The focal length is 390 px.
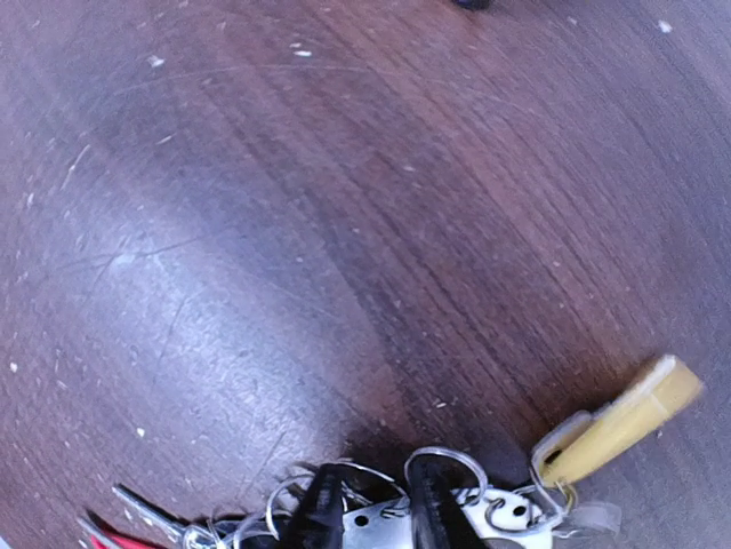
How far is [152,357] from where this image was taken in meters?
0.101

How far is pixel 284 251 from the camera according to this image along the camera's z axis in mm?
95

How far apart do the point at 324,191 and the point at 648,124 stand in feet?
0.303

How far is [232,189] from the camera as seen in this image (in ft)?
0.312

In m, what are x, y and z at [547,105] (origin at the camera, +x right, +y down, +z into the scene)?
(0.046, -0.043, 0.087)

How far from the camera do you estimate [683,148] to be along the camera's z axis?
8.4 centimetres

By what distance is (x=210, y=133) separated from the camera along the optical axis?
94 mm

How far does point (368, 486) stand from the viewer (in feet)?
0.323

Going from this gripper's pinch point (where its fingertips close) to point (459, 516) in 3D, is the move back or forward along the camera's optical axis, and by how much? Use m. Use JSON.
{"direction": "back", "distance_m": 0.027}

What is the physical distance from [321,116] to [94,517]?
0.579ft

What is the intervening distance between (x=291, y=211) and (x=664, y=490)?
15.0cm

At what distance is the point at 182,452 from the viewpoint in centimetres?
10.3

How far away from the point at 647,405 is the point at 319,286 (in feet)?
0.321

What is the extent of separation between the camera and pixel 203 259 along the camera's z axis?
0.319ft

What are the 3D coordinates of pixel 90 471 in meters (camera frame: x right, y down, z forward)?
(-0.107, 0.077, 0.108)

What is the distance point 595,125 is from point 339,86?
6.8cm

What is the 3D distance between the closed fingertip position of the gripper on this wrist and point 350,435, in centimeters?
1.4

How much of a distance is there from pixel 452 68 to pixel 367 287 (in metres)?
0.060

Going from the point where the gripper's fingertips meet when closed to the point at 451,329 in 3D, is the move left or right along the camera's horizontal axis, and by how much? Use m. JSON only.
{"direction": "right", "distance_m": 0.018}

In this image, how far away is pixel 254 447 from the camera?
10.0cm

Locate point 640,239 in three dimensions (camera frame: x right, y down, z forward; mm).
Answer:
(73, -9, 87)

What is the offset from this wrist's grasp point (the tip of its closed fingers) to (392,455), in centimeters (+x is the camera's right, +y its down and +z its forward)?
(0.4, -0.5, 0.5)
